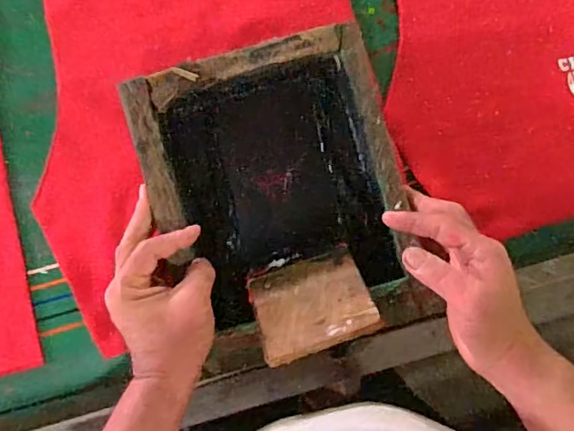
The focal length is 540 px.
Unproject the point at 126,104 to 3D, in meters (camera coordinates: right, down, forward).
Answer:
(-0.146, -0.101, 0.491)

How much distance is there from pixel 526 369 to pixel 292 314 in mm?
187

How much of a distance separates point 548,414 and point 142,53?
49.6cm

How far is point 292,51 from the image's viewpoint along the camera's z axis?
0.50m

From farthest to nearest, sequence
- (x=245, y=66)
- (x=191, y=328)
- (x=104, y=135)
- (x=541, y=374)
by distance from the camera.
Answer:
(x=104, y=135) → (x=245, y=66) → (x=191, y=328) → (x=541, y=374)

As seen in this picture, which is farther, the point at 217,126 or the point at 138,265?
the point at 217,126

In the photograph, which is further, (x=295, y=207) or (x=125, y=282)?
(x=295, y=207)

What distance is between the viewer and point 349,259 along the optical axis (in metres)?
0.51

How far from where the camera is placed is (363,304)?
1.543 feet

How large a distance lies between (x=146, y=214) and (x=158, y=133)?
0.07 metres

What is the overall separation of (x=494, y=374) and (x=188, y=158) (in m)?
0.32

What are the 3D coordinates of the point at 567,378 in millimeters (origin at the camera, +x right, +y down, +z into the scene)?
(207, 121, 407)

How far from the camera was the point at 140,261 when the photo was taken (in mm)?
455

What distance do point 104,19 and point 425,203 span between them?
0.38 meters

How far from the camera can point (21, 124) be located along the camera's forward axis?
21.73 inches

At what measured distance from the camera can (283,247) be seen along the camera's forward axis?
53.0 centimetres

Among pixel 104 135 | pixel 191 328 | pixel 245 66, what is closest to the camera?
pixel 191 328

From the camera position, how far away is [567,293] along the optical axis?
57.9cm

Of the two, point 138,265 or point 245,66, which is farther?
point 245,66

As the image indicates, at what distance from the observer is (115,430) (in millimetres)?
422

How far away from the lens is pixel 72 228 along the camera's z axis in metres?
0.54

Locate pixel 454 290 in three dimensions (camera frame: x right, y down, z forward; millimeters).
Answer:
(128, 57, 418)

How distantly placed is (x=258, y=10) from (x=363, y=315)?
0.33 metres
